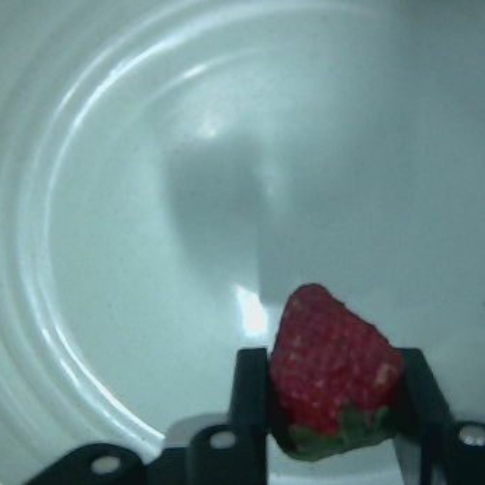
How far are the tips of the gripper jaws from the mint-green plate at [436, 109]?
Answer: 7.2cm
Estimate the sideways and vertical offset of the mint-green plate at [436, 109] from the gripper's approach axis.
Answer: right 2.4cm, up 6.7cm
